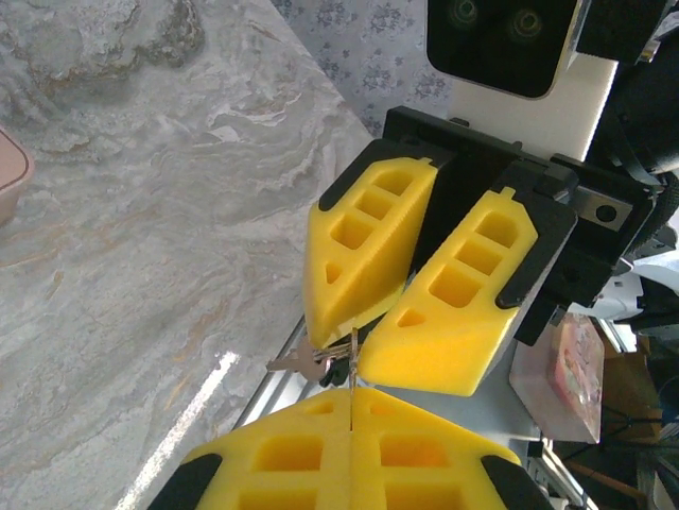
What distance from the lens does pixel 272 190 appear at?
496 mm

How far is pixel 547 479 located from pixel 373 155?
872 mm

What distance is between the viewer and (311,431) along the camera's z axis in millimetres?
71

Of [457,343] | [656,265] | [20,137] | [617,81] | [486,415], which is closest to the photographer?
[457,343]

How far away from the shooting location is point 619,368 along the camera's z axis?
120.43 inches

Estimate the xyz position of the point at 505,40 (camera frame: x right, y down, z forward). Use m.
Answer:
(0.047, -0.063, 0.120)

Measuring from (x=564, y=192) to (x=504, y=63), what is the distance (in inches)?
1.70

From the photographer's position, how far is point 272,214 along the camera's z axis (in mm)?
486

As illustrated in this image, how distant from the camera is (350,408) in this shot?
7.9 cm

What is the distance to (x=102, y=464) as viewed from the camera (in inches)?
12.31

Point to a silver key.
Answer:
(292, 364)

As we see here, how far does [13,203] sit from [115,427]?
183 millimetres

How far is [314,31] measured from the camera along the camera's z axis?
64.6 cm

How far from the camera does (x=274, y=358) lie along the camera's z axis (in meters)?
0.44

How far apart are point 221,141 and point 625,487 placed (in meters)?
3.09

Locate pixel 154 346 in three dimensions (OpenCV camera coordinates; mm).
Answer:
(-166, 79, 361)

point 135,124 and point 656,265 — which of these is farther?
point 135,124

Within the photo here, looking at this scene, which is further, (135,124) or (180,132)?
(180,132)
